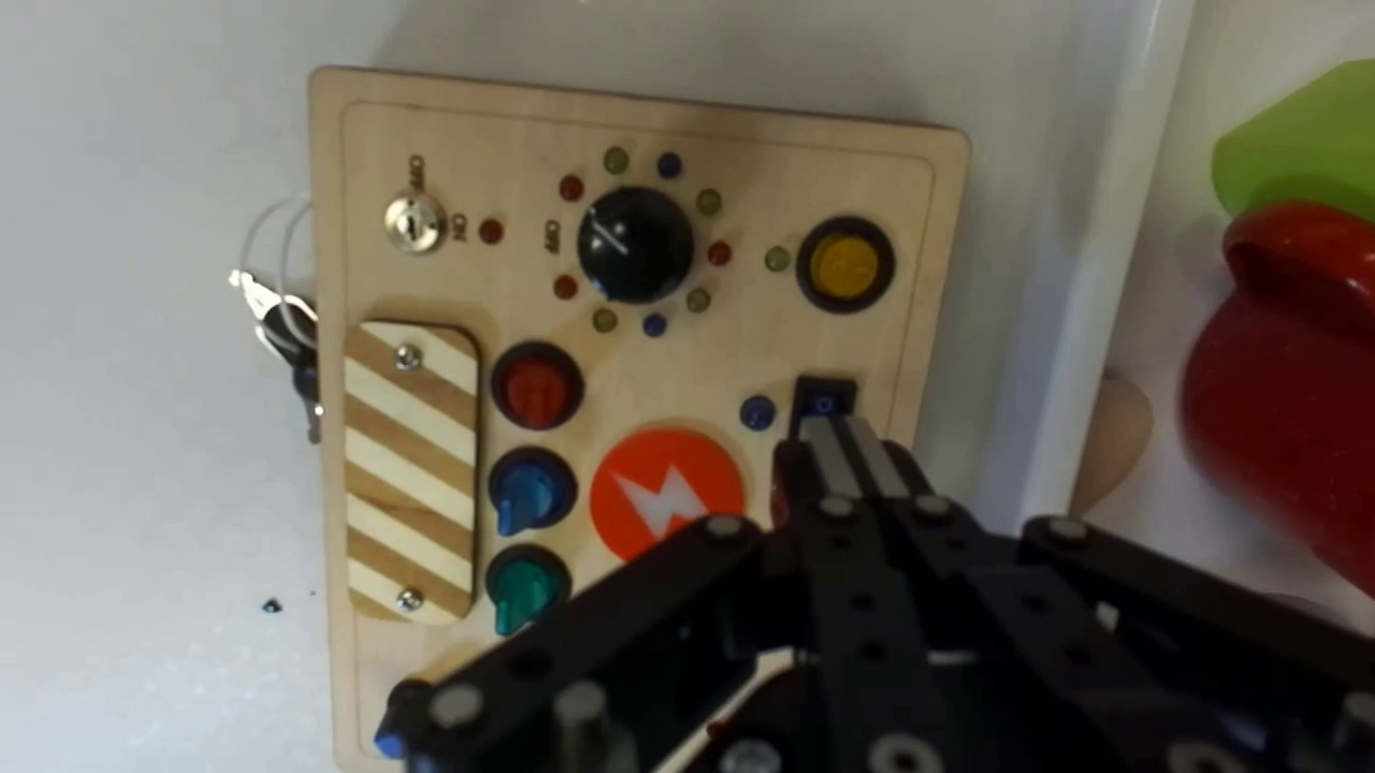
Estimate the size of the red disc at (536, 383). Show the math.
True span: about 1.8 cm
Opposite edges: (536, 358), (536, 428)
Span in the image = 428 - 358 = 70 px
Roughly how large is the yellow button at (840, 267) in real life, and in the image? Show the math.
True span: about 1.6 cm
Opposite edges: (810, 267), (878, 267)
Span in the image = 878 - 810 = 68 px
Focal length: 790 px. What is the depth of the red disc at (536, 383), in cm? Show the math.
Distance from the camera = focal length * true span / span in the image = 790 * 1.8 / 70 = 20.3 cm
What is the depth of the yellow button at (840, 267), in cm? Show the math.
Distance from the camera = focal length * true span / span in the image = 790 * 1.6 / 68 = 18.6 cm
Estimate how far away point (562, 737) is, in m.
0.087
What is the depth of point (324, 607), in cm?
25.0
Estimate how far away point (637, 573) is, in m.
0.110
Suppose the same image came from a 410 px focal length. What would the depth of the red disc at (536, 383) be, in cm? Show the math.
Distance from the camera = focal length * true span / span in the image = 410 * 1.8 / 70 = 10.5 cm
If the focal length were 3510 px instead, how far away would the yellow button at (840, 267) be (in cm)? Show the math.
Distance from the camera = focal length * true span / span in the image = 3510 * 1.6 / 68 = 82.6 cm
